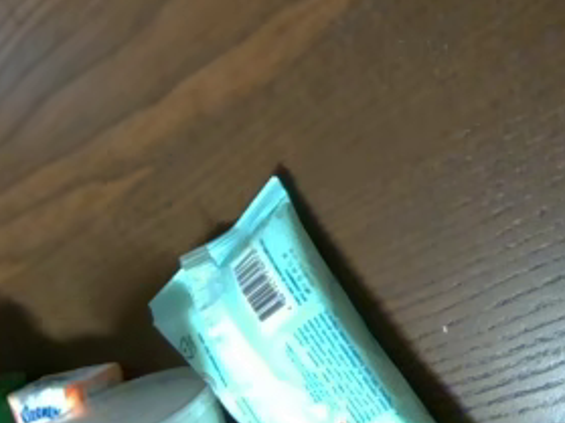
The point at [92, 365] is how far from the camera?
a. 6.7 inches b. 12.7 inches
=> b. 12.7 inches
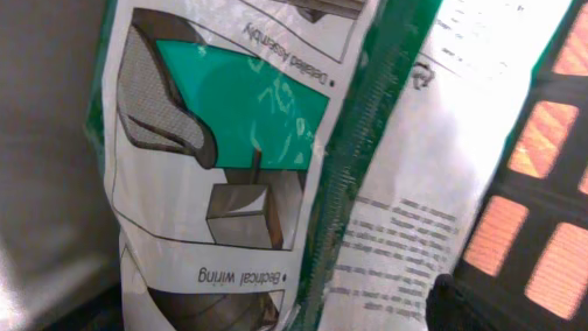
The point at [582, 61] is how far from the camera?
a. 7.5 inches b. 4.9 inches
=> b. 4.9 inches
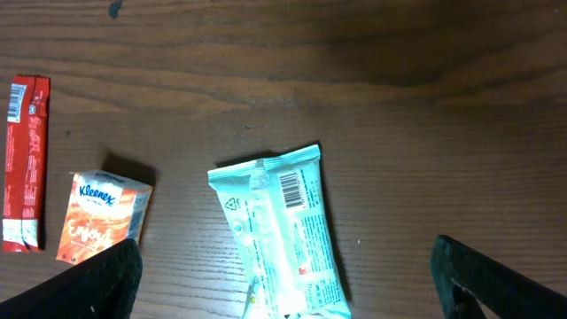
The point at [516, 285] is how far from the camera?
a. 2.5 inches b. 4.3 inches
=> a. 2.5 inches
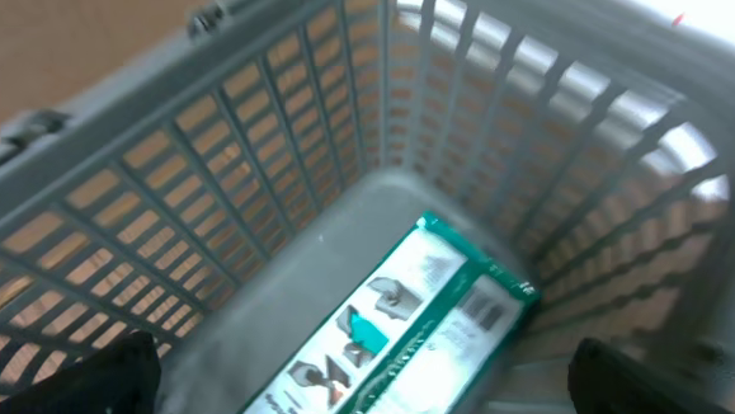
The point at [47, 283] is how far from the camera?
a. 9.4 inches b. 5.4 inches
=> a. 9.4 inches
